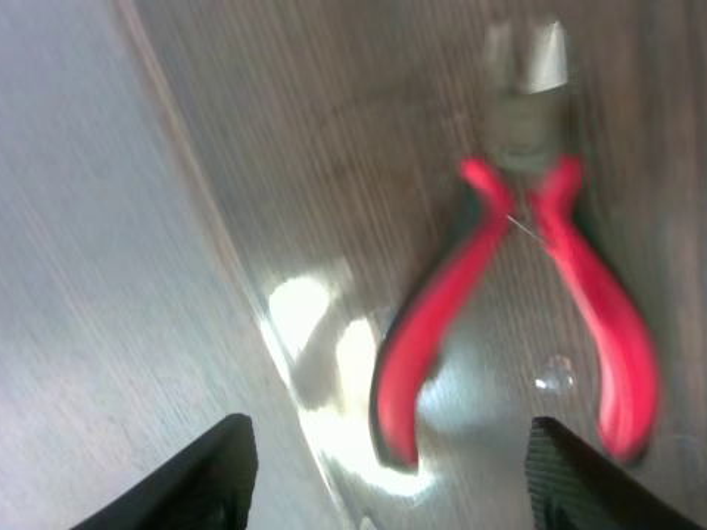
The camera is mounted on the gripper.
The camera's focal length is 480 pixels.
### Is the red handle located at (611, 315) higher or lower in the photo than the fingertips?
higher

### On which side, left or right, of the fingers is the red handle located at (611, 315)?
right

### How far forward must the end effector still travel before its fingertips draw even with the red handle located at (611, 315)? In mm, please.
36 mm

